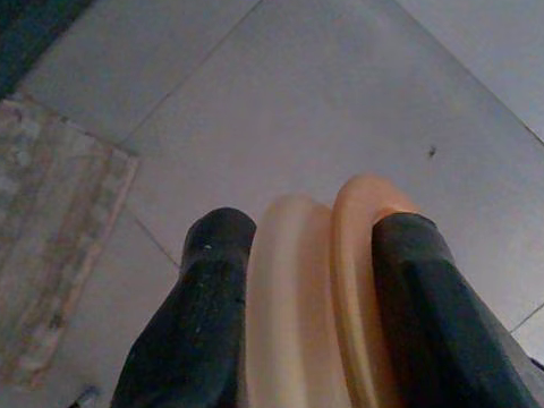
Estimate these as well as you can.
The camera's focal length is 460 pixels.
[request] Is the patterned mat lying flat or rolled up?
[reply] The patterned mat is lying flat.
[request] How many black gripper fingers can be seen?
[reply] There are two black gripper fingers.
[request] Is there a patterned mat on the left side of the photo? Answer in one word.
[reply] Yes
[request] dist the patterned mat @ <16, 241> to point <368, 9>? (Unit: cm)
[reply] approx. 63.8 centimeters
